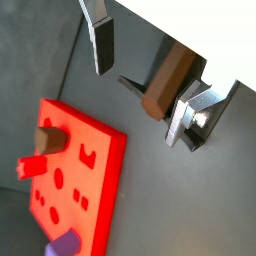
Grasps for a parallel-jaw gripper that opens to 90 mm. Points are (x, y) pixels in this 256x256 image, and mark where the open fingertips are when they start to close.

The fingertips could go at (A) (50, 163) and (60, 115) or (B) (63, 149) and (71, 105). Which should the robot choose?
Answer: A

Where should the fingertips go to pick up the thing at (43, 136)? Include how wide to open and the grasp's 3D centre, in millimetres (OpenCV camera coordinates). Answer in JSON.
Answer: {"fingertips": [[54, 119], [55, 160]], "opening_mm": 62, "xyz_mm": [-141, 16, 313]}

